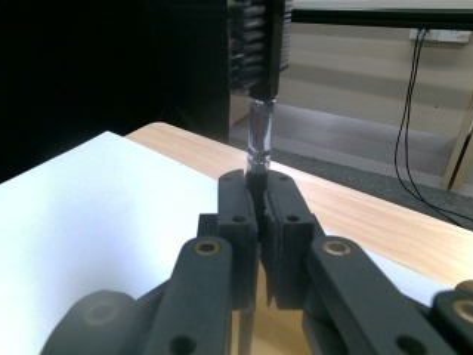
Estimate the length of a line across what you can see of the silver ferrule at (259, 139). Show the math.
True size ≈ 2.1 cm
Endpoints: (256, 172), (263, 100)
Size in pixels = sqrt((263 - 256)^2 + (172 - 100)^2) = 72 px
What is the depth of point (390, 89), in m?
1.202
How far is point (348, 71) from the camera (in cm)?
126.7
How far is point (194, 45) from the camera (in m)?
1.224
